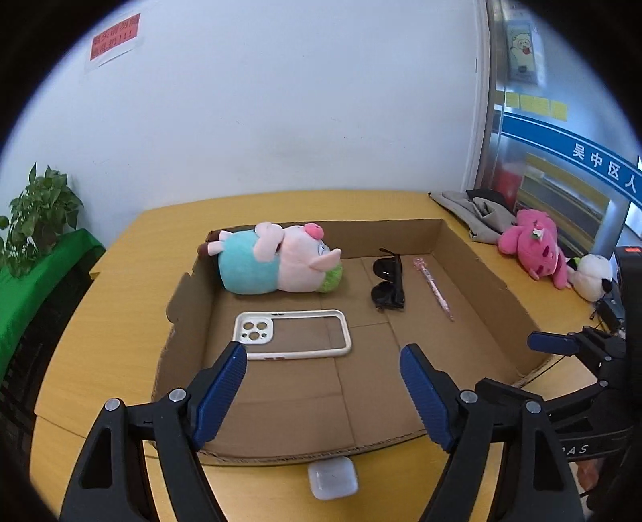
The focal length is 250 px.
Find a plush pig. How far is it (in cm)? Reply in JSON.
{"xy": [268, 258], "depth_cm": 32.3}
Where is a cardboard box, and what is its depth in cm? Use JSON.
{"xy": [304, 410], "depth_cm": 23.8}
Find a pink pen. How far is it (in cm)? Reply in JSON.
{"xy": [420, 263], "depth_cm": 43.9}
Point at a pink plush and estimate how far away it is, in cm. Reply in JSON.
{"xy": [531, 238], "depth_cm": 42.7}
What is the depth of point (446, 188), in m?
0.904
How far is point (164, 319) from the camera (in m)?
0.330
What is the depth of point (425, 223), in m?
0.445
